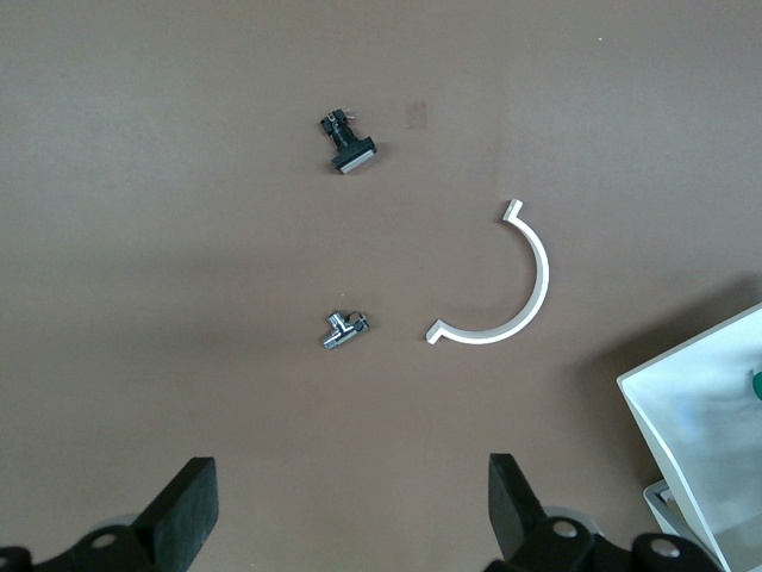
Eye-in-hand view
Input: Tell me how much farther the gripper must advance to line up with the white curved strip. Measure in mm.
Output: 385
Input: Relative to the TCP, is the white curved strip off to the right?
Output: yes
